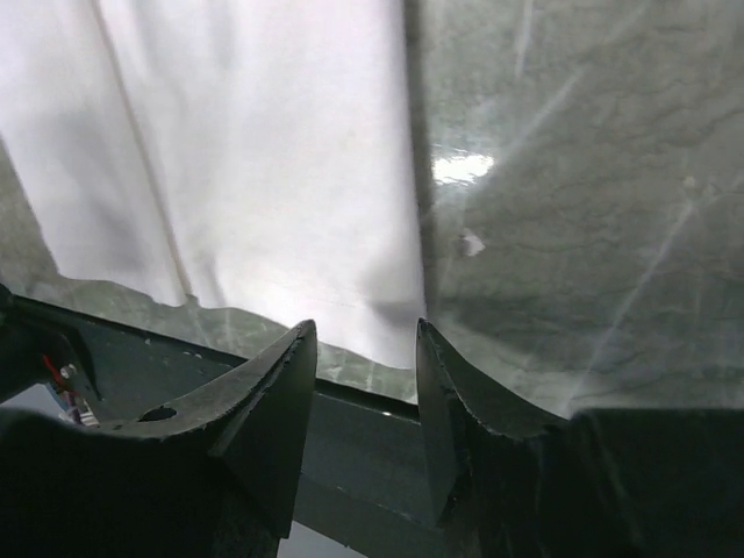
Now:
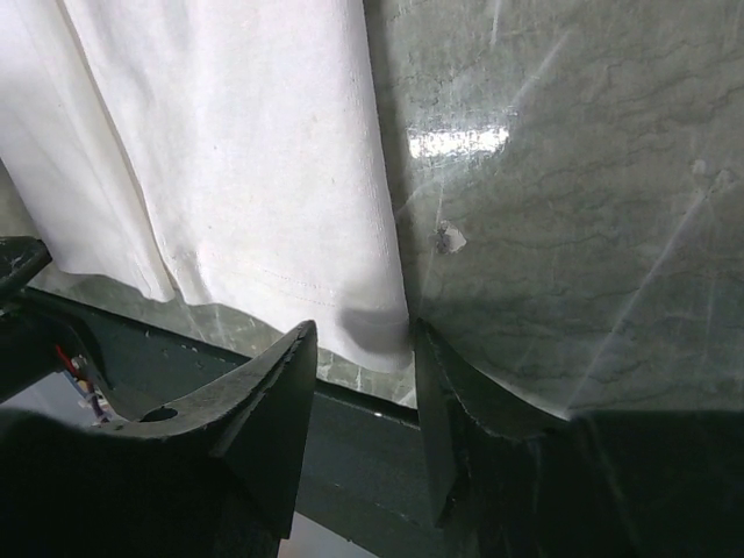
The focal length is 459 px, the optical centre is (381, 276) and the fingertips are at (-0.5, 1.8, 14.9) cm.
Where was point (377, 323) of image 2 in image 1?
[397, 323]
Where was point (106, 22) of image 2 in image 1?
[151, 42]
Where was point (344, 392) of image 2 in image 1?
[353, 393]
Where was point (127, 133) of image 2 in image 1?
[157, 143]
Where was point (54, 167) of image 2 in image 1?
[69, 175]
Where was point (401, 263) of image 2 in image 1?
[423, 266]
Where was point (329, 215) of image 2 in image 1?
[358, 221]
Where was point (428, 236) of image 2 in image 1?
[448, 242]
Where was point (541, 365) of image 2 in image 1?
[547, 359]
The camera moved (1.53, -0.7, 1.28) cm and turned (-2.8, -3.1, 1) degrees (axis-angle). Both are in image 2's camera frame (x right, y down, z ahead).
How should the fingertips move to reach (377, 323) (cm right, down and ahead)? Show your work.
In image 1: (397, 323)
Lens distortion: small
With the camera's turn undone = (397, 323) rotated by (2.8, 3.1, -1) degrees = (422, 300)
Shift in x = 422 − 377 = 45 px
Pixels from centre = 422 − 381 = 41 px
Depth = (focal length × move right − pixels from centre × move ahead) / shift = (459 × 1.53 − 41 × 1.28) / 45 = (702.27 − 52.48) / 45 = 649.79 / 45 = 14.4 cm
Right of the camera = (x − centre x) × depth / focal length = (377 − 381) × 14.4 / 459 = -0.1 cm
Down from the camera = (y − centre y) × depth / focal length = (323 − 276) × 14.4 / 459 = 1.5 cm
From the fingertips = (right, down, depth) − fingertips = (-0.1, 1.5, 14.4) − (-0.5, 1.8, 14.9) = (0.4, -0.3, -0.5) cm
Between the fingers? yes
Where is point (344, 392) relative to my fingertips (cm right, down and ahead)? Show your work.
In image 1: (353, 393)
Lens distortion: small
With the camera's turn undone = (353, 393) rotated by (2.8, 3.1, -1) degrees = (380, 369)
Shift in x = 380 − 344 = 36 px
Pixels from centre = 380 − 381 = -1 px
Depth = (focal length × move right − pixels from centre × move ahead) / shift = (459 × 1.53 − (-1) × 1.28) / 36 = (702.27 − (-1.28)) / 36 = 703.55 / 36 = 19.5 cm
Right of the camera = (x − centre x) × depth / focal length = (344 − 381) × 19.5 / 459 = -1.6 cm
Down from the camera = (y − centre y) × depth / focal length = (392 − 276) × 19.5 / 459 = 4.9 cm
From the fingertips = (right, down, depth) − fingertips = (-1.6, 4.9, 19.5) − (-0.5, 1.8, 14.9) = (-1.1, 3.1, 4.6) cm
Between the fingers? no
